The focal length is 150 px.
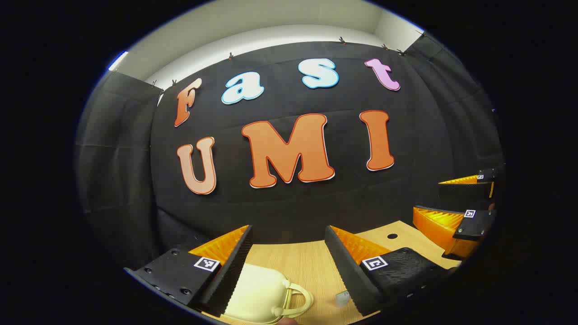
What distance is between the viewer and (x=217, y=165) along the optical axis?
0.651 meters

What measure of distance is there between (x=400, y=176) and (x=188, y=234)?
1325mm

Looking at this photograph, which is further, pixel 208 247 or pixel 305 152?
pixel 305 152

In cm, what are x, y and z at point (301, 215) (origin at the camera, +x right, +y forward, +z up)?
(6.3, 64.3, -27.2)

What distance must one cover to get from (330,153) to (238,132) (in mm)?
429

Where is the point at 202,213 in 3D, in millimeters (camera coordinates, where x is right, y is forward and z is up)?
(-505, 691, -320)

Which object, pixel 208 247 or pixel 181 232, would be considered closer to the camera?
pixel 208 247

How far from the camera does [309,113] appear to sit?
1.951 feet

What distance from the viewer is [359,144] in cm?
58.4

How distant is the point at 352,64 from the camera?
0.547m

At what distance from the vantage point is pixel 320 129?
59.1 cm

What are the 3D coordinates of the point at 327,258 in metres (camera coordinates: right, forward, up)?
(0.172, 0.494, -0.464)

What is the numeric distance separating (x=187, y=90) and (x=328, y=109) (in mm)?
890

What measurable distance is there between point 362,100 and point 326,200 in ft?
1.862

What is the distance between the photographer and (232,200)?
66.4cm

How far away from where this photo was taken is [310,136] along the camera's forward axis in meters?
0.596

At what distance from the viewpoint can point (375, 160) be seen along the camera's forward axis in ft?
1.904

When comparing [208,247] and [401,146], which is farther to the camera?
[401,146]

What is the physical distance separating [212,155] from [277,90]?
1.574 feet

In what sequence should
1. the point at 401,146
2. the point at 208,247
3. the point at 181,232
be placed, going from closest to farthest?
1. the point at 208,247
2. the point at 401,146
3. the point at 181,232

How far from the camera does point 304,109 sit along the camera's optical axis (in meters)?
0.597

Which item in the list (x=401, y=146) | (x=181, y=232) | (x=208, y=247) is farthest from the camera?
(x=181, y=232)

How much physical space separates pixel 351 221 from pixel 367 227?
0.123 meters
